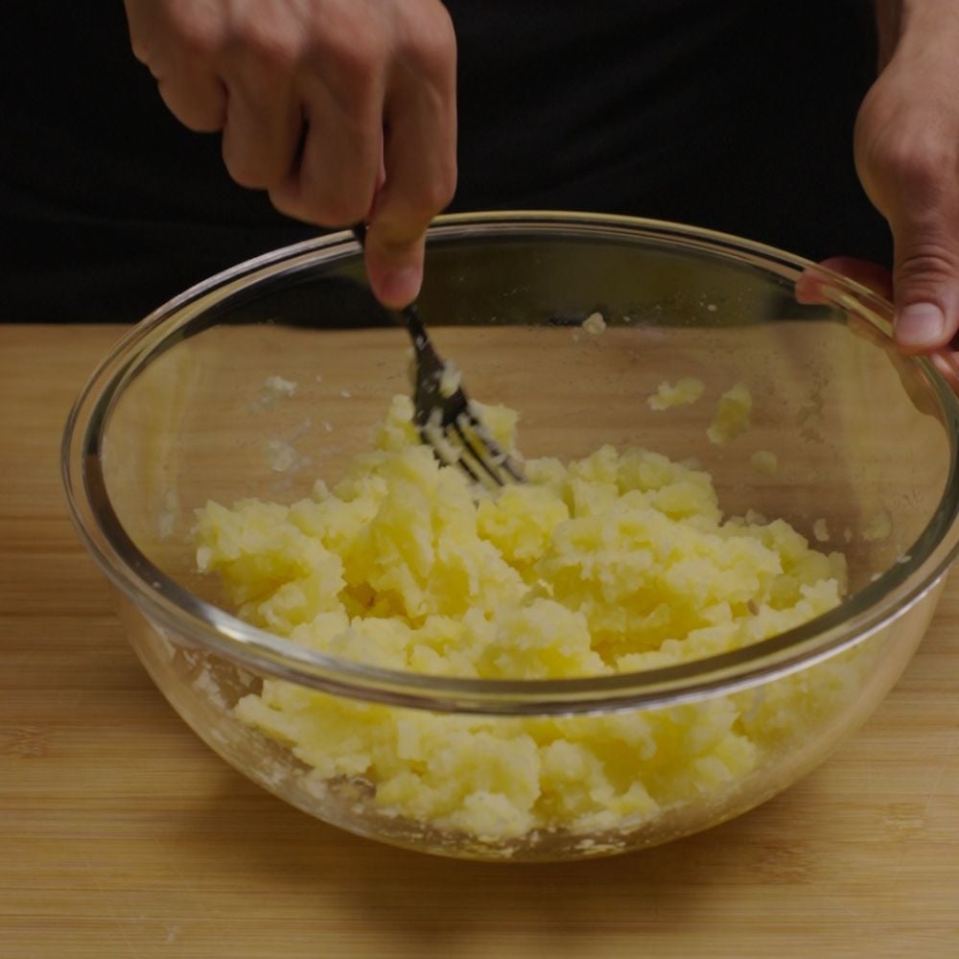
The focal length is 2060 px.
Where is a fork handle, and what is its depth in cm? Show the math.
Position in the image: (406, 310)
Opposite edges: (354, 223), (437, 359)
Apparent size = √((437 - 354)² + (359 - 223)²) = 159 px
Physical size ≈ 4.7 cm
Distance = focal length · physical size / apparent size = 2060 · 4.7 / 159 = 60.9 cm
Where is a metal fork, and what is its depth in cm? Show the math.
Position in the image: (451, 409)
Opposite edges: (353, 227), (493, 484)
Apparent size = √((493 - 353)² + (484 - 227)²) = 293 px
Physical size ≈ 9.0 cm
Distance = focal length · physical size / apparent size = 2060 · 9.0 / 293 = 63.3 cm
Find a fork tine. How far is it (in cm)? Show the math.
Position in the image: (473, 449)
Opposite edges: (456, 417), (498, 485)
Apparent size = √((498 - 456)² + (485 - 417)²) = 80 px
Physical size ≈ 2.4 cm
Distance = focal length · physical size / apparent size = 2060 · 2.4 / 80 = 61.8 cm
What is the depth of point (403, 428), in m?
0.633
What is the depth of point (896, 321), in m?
0.587
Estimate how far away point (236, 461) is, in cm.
62.8
